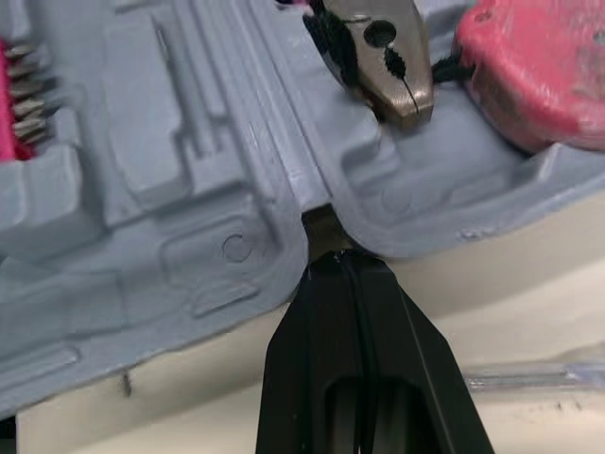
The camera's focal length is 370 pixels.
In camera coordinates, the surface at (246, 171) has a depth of 10.4 cm.
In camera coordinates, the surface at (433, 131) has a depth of 11.3 cm.
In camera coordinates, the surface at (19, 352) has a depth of 9.8 cm.
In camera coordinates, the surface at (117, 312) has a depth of 10.1 cm.
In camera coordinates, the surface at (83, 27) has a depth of 13.1 cm.
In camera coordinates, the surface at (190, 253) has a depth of 10.5 cm.
